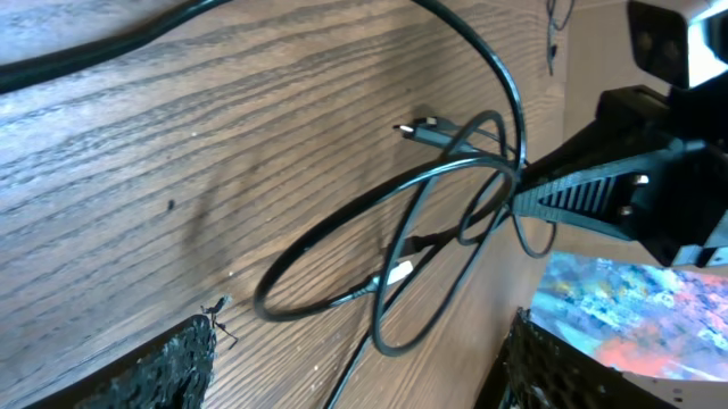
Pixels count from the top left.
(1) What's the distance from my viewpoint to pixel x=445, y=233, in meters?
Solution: I'd say 0.342 meters.
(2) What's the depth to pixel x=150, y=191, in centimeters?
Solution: Roughly 12.5 centimeters from the viewpoint.
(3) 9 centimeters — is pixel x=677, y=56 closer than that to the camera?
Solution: no
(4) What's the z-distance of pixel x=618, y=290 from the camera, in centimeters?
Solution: About 96.9 centimeters.
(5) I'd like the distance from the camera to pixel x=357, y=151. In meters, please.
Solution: Roughly 0.219 meters from the viewpoint.
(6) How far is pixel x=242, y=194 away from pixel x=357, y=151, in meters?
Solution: About 0.083 meters, straight-line.
